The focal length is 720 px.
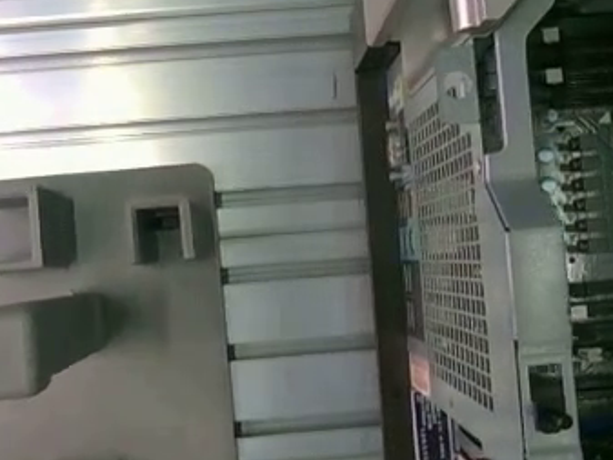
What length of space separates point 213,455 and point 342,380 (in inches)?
2.99

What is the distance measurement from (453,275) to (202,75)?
7.10 inches

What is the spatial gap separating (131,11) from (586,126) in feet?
0.793

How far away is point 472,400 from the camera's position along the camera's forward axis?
10.24 inches

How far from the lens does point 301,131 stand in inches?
14.91

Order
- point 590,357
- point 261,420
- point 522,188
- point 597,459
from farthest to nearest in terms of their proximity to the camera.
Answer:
point 261,420 → point 590,357 → point 597,459 → point 522,188

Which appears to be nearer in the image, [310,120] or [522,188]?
[522,188]

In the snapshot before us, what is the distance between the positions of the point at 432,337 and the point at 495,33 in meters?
0.136

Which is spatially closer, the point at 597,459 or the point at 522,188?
the point at 522,188

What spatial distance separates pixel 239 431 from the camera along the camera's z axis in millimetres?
373

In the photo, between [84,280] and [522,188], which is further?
[84,280]

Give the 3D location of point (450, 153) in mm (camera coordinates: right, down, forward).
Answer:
(52, -28, 265)

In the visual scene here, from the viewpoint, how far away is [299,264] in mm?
376

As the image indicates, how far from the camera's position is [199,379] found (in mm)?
365

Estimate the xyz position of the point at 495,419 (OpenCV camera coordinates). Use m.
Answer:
(0.060, 0.060, 0.233)

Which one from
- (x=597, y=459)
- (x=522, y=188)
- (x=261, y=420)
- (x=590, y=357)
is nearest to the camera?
(x=522, y=188)

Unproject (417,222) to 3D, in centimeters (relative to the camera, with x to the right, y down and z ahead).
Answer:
(4.9, -0.3, 32.5)

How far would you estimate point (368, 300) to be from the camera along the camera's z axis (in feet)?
1.238

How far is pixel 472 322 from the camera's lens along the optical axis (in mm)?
254

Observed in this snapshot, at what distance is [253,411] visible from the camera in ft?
1.217

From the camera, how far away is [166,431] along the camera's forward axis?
14.26 inches

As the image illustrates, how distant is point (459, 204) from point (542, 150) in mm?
129

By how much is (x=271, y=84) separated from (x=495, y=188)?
0.183 meters
